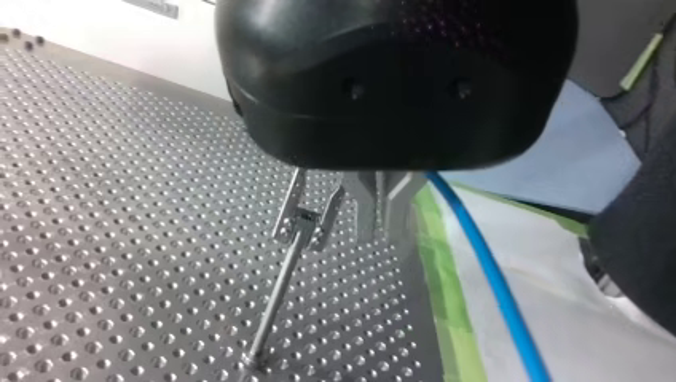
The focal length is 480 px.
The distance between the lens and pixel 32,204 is 0.390 meters.
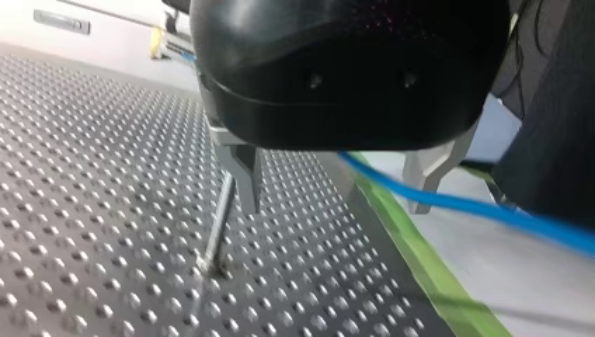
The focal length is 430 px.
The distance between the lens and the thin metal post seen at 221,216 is 0.245 meters.
